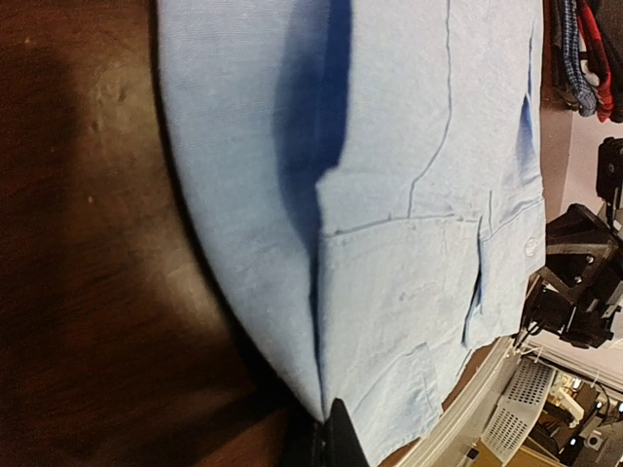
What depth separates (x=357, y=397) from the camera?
111mm

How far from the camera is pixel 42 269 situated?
4.3cm

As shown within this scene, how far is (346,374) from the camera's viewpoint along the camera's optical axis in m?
0.101

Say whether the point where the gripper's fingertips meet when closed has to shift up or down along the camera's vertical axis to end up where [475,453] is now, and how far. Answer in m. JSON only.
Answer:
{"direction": "down", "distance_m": 0.477}

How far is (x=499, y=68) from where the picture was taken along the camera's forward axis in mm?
126

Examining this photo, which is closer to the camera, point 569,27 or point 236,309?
point 236,309

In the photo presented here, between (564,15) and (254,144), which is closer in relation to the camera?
(254,144)

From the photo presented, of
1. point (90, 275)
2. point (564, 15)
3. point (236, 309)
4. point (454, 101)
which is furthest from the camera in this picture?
point (564, 15)

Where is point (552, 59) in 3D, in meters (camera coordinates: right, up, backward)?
(0.245, 0.194, -0.248)

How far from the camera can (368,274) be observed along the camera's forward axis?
0.096 metres

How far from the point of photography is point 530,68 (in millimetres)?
157

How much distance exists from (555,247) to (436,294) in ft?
0.525

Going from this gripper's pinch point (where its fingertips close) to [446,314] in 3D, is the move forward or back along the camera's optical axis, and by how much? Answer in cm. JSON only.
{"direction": "forward", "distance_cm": 5.5}

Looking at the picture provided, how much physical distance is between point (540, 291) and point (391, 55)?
53.1 centimetres

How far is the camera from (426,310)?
0.426ft

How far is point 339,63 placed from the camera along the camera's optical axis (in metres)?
0.069

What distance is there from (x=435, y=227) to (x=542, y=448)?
3.565 m

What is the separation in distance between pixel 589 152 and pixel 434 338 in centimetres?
60.3

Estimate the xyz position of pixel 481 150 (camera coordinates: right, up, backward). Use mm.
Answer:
(71, 41, -128)

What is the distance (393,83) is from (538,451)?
11.474 feet

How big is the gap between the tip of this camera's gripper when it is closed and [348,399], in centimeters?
1.6

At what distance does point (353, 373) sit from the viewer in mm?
104

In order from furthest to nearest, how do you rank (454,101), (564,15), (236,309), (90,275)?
(564,15)
(454,101)
(236,309)
(90,275)

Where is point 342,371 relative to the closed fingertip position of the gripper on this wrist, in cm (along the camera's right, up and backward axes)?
(0.6, 1.2, -0.6)

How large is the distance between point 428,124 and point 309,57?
0.168 feet

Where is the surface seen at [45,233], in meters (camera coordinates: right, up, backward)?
(-0.047, 0.002, -0.042)

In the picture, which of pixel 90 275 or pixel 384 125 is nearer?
pixel 90 275
